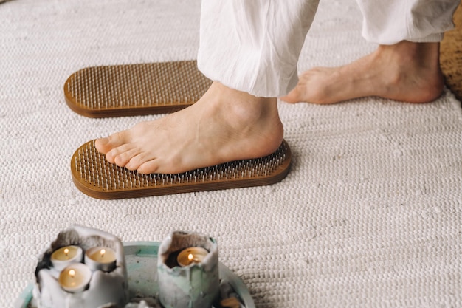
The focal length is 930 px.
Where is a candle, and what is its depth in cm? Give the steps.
Pixel: (74, 278)
Endpoints: (60, 285), (90, 270)
Size in pixels = √((90 − 60)² + (285 − 270)²) = 34 px
Physical size ≈ 3.8 cm
Distance from the camera = focal length × physical size ÷ size in pixels = 930 × 3.8 ÷ 34 = 103.9 cm
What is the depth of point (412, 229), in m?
1.304
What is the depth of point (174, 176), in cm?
137.5
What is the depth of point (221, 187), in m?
1.369
